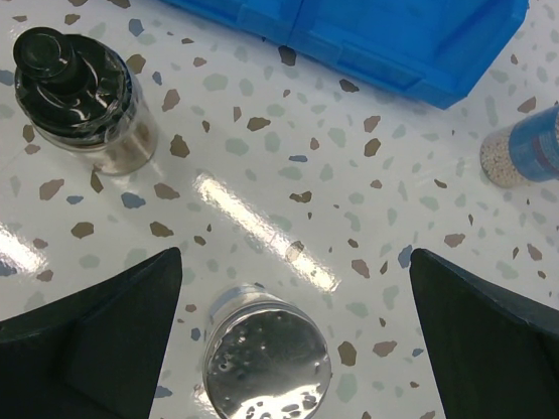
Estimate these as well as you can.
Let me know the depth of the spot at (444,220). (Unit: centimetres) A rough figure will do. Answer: 36
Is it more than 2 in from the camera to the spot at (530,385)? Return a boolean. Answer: True
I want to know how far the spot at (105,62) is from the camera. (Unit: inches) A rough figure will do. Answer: 8
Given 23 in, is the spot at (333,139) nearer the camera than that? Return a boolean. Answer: True
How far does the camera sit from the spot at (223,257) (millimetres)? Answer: 325
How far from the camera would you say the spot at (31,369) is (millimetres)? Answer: 71
